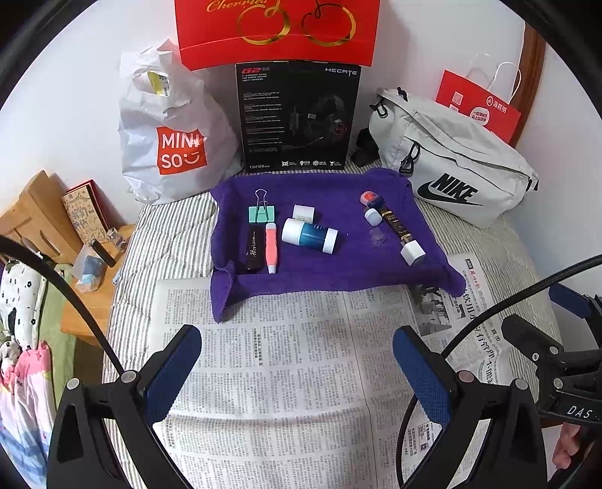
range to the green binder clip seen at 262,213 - 14 inches
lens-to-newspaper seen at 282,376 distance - 10 inches
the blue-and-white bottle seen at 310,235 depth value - 13 inches
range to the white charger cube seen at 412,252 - 12 inches
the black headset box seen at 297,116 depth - 14 inches
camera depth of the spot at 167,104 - 8 inches
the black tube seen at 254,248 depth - 13 inches
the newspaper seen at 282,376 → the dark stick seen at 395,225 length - 11 inches
